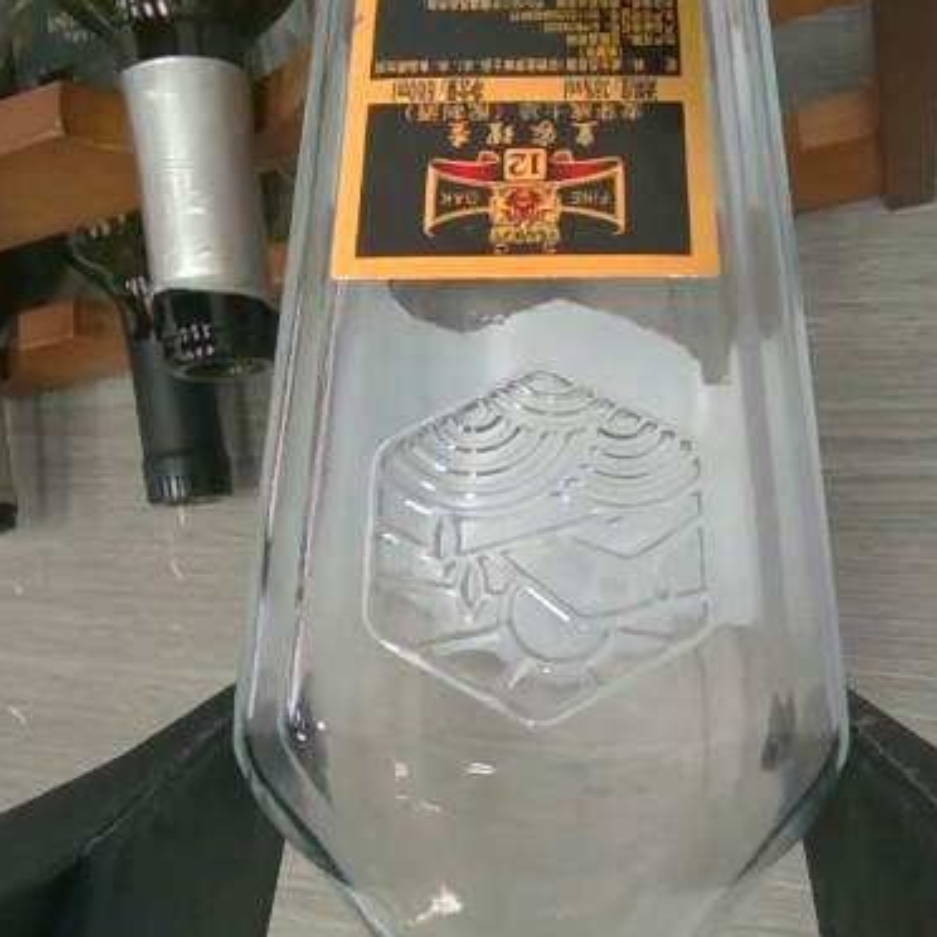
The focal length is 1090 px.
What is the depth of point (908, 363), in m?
0.342
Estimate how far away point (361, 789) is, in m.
0.112
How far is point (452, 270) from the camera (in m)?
0.123
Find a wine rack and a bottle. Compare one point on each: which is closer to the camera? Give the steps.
Wine rack: pixel (54, 134), depth ≈ 26.1 cm
Bottle: pixel (542, 688), depth ≈ 11.0 cm
Comparison: 11.0 < 26.1
Answer: bottle
